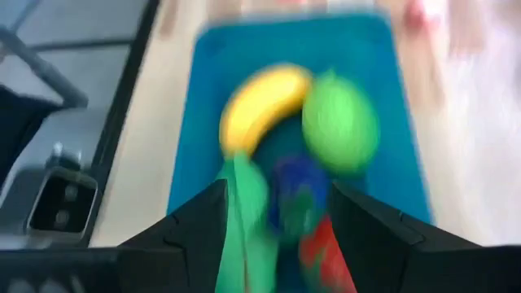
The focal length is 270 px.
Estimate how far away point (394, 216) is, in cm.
7.3
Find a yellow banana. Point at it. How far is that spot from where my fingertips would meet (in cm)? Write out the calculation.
Where the fingertips would meet: pixel (284, 191), depth ≈ 10.9 cm
Yellow banana: pixel (266, 100), depth ≈ 18.3 cm
Forward = object depth - fingertip depth = 18.3 - 10.9 = 7.4 cm
Right of the fingertips ≈ -0.5 cm
Down from the fingertips ≈ -4.9 cm
Straight-line distance = √(forward² + right² + down²) = √(7.4² + (-0.5)² + (-4.9)²) = 8.9 cm
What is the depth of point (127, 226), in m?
0.207
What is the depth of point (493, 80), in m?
0.206
